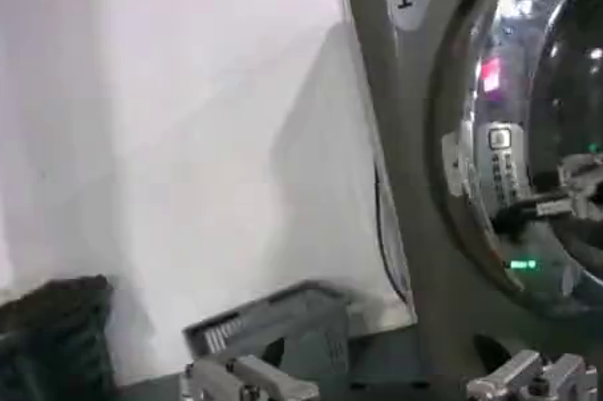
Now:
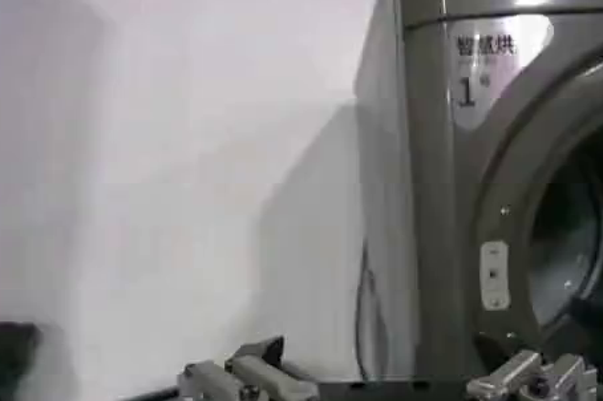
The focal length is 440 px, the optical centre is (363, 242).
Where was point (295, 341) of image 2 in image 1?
[325, 260]
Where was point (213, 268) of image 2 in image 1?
[242, 202]
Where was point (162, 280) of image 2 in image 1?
[200, 220]
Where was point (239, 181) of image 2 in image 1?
[252, 115]
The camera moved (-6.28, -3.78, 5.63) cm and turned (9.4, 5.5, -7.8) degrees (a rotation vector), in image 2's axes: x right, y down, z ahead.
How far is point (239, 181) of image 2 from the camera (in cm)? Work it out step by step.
Match in image 1: (252, 115)
Lens distortion: small
Corrected for the turn = (252, 115) rotated by (-9.4, -5.5, 7.8) degrees = (224, 171)
Disparity in x = 224 - 239 = -15 px
Pixels from centre = 224 - 363 = -139 px
Depth = (focal length × move right - pixels from centre × move ahead) / disparity = (440 × (-6.28) - (-139) × 5.63) / (-15) = (-2763.2 - (-782.57)) / (-15) = -1980.63 / (-15) = 132.0 cm
